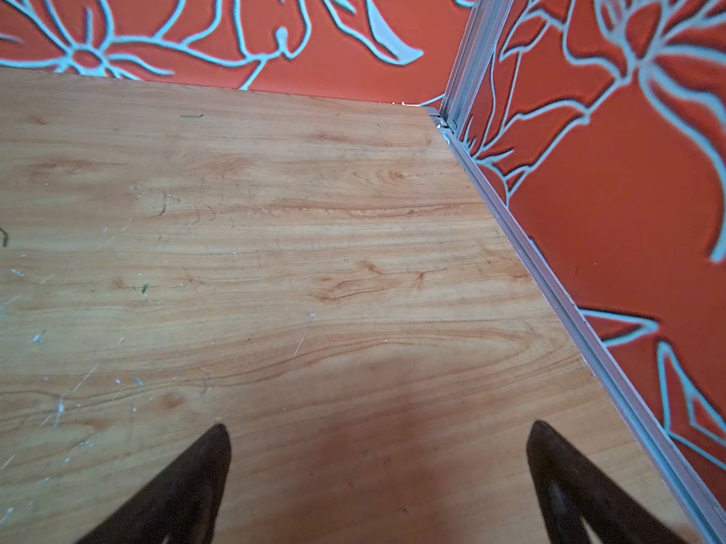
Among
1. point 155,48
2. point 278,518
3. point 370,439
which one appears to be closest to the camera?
point 278,518

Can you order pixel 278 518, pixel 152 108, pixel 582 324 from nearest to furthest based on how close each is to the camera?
1. pixel 278 518
2. pixel 582 324
3. pixel 152 108

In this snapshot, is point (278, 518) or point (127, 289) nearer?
point (278, 518)

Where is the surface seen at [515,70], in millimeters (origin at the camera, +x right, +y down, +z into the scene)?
(184, -226, 352)

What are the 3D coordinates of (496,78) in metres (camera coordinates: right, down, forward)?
(0.175, -0.235, 0.383)

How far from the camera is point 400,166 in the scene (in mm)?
330

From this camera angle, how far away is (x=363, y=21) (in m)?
0.39

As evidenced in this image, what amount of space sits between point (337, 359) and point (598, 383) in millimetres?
181

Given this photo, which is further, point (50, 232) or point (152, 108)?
point (152, 108)

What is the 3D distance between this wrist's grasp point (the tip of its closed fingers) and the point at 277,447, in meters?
0.09

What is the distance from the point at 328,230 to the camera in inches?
9.99

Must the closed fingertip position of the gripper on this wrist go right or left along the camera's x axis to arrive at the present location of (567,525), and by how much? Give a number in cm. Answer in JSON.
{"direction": "right", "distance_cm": 4.7}

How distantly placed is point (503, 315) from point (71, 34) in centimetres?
52.1

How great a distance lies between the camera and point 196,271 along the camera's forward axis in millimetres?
212

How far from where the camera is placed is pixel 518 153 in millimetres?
354

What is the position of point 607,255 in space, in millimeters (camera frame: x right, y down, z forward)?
(224, -14, 265)

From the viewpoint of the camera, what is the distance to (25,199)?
0.745 feet

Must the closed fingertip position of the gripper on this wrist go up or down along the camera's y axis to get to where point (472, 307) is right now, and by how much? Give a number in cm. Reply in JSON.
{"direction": "up", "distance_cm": 2.4}

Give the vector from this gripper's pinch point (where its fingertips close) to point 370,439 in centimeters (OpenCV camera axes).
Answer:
(-0.2, 3.5, 6.8)

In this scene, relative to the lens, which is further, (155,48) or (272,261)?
(155,48)

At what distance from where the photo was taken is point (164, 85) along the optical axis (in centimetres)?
35.4

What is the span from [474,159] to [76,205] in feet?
1.44

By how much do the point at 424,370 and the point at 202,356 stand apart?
131mm

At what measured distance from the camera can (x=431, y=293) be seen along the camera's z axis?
23.0 cm

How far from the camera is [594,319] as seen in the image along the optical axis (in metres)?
0.28

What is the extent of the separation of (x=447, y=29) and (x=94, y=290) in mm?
489

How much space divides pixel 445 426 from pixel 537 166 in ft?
0.95
